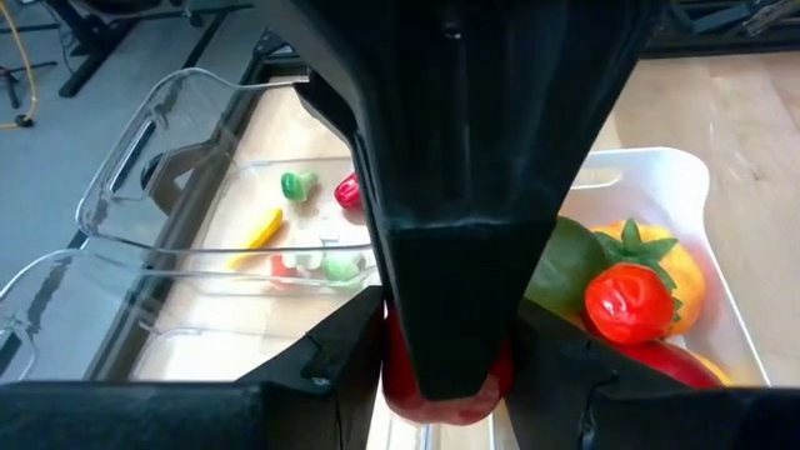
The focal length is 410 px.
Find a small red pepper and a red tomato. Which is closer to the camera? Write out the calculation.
Small red pepper: pixel (348, 193), depth ≈ 34.5 cm
Red tomato: pixel (629, 300), depth ≈ 16.7 cm
Depths: 16.7 < 34.5
Answer: red tomato
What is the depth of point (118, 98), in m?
2.125
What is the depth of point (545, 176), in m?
0.060
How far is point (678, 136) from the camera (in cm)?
35.4
